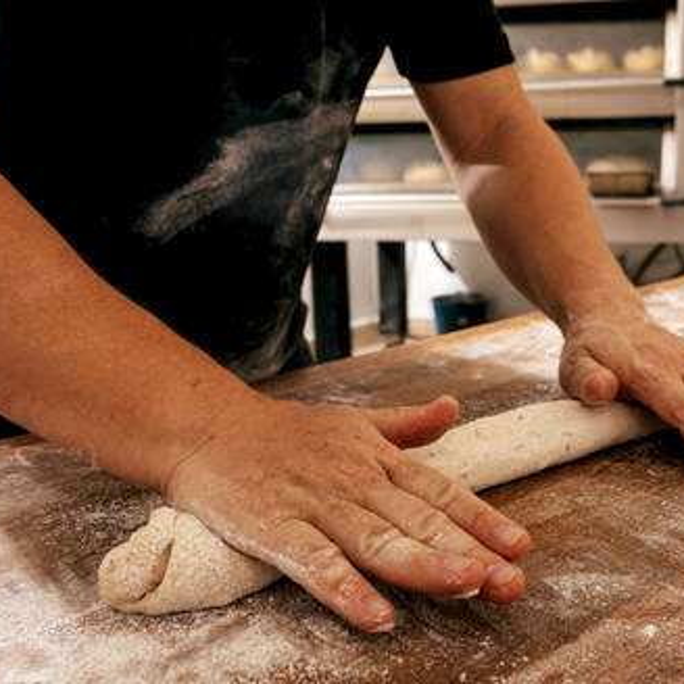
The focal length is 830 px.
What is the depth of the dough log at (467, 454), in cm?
58.2
